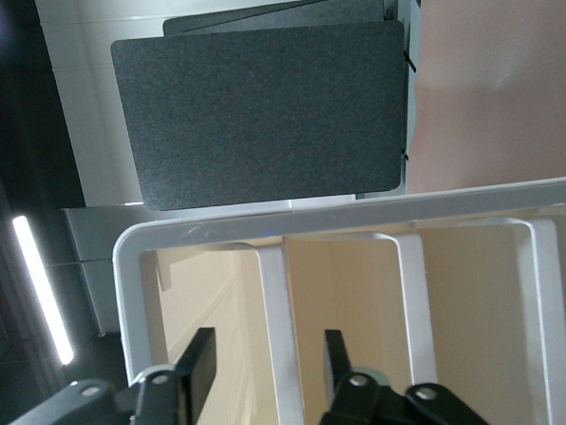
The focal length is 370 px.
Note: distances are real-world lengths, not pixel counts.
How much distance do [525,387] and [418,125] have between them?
1.444 feet

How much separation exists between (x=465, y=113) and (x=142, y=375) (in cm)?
42.6

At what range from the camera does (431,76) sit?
500mm

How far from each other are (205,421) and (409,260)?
0.624 feet

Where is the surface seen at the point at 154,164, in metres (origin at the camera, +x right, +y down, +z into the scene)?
(-0.904, -0.333, 2.615)

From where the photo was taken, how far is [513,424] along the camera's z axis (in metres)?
0.198

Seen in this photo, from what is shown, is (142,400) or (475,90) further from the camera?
(475,90)

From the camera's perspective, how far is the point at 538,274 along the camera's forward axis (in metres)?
0.174

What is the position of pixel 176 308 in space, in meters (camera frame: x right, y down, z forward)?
(-0.061, 0.055, 0.211)

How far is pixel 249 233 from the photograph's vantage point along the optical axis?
0.167 m

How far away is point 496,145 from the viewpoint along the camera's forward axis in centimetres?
36.2

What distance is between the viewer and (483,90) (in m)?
0.377

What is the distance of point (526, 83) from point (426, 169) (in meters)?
0.231

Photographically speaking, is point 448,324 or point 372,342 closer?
point 448,324

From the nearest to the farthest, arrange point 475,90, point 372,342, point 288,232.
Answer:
point 288,232
point 372,342
point 475,90

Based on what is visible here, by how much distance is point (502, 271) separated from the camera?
195 millimetres

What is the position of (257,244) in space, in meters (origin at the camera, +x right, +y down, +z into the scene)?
(-0.012, 0.015, 0.174)

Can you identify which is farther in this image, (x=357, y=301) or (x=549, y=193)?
(x=357, y=301)

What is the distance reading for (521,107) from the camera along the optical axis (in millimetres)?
320

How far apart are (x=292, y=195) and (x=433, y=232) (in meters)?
2.568

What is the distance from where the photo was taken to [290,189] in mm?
2728

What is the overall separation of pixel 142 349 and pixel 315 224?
0.098 meters

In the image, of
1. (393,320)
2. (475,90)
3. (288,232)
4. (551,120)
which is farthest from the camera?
(475,90)
